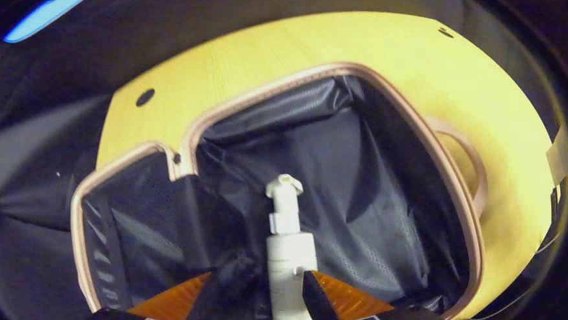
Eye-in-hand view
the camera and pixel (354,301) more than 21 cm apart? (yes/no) No
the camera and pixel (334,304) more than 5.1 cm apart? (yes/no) Yes
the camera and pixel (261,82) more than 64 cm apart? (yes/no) No
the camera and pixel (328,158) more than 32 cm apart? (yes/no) No
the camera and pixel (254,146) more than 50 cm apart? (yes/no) No
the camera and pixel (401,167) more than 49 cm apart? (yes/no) No
